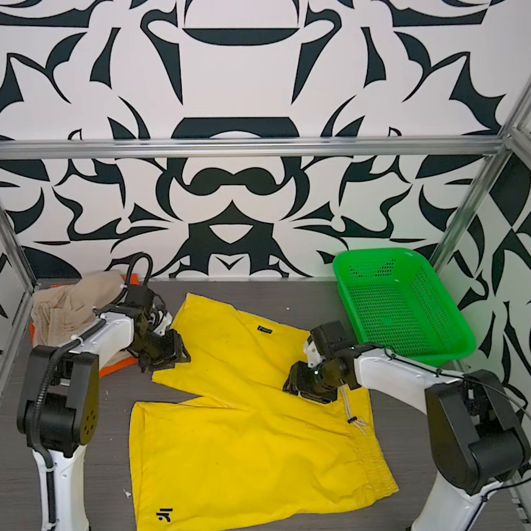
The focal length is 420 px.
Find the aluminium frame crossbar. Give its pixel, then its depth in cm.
(147, 147), 96.4 cm
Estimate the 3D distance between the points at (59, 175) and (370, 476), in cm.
98.2
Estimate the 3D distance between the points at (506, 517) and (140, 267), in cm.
105.9
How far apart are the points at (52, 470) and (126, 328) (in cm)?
25.8
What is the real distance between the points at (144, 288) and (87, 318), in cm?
28.0
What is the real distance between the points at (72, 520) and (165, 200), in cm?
77.0
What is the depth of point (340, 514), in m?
0.816
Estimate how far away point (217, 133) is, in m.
0.951
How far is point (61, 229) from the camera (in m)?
1.147
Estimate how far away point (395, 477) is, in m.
0.843
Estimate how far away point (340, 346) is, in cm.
79.3
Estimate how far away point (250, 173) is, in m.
1.027
